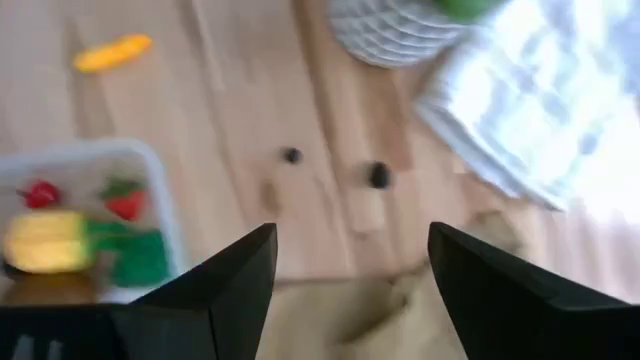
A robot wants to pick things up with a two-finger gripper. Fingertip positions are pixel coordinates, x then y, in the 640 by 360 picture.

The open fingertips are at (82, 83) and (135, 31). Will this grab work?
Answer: No

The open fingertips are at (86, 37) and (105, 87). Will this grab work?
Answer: Yes

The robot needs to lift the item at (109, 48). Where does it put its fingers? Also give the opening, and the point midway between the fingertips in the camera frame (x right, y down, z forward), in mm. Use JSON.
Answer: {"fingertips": [[101, 33], [127, 76]], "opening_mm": 42, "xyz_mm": [-188, -111, 286]}

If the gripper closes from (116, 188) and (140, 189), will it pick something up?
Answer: No

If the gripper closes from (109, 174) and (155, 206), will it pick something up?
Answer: Yes

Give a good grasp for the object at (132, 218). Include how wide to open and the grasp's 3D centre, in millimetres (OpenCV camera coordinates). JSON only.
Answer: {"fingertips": [[91, 189], [163, 202]], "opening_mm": 61, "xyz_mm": [-176, 14, 288]}

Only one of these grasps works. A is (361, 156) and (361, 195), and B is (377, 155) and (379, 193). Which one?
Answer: B

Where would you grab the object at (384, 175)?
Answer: [[377, 198], [379, 151]]

